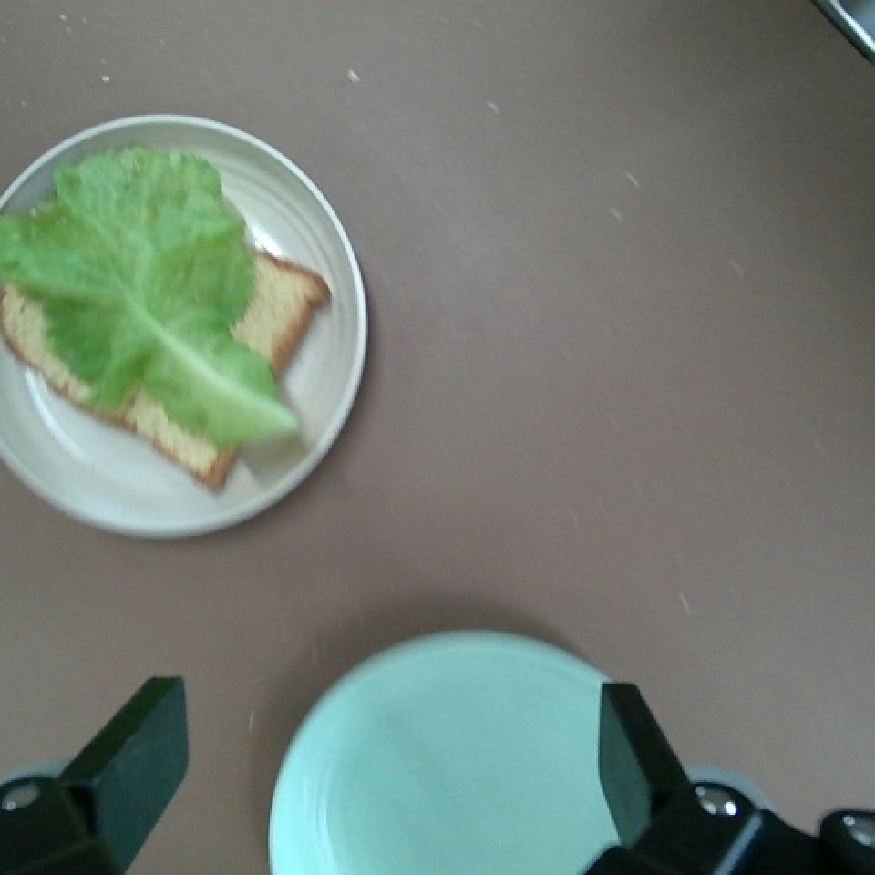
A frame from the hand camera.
1. whats the distance gripper tips -> the mint green plate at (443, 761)
In cm, please. No need to be exact.
That's about 21 centimetres.
2. How far do I shift left or right to line up with the lettuce leaf in cm? No need to be exact.
I'd say 13 centimetres left.
3. How far must the jaws travel forward to reach the level of the lettuce leaf in cm? No need to be exact.
Roughly 17 centimetres.
4. How much up-down offset separates the lettuce leaf from the TCP's approach line in the tool frame in cm? No need to be exact.
You need 12 centimetres up.
